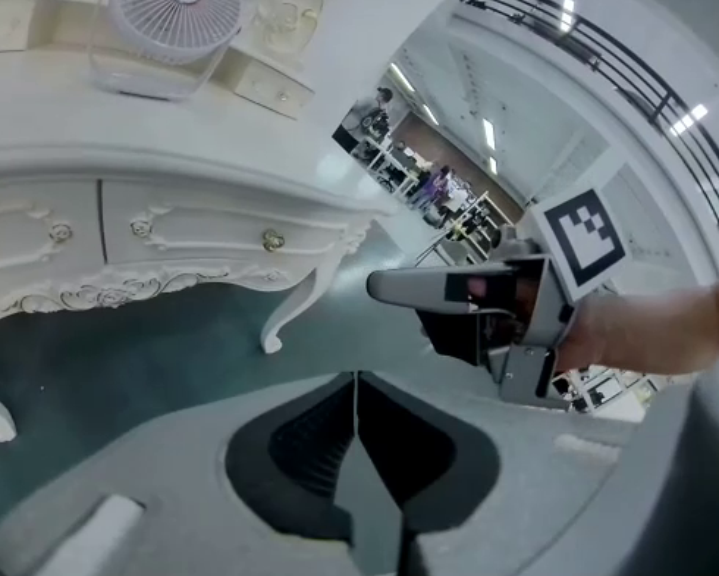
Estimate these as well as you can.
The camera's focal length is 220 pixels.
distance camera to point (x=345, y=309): 136 centimeters
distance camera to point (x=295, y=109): 39 centimeters
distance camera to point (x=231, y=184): 19 centimeters
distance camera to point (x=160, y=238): 20 centimeters
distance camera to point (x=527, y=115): 222 centimeters
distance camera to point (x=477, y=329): 18 centimeters
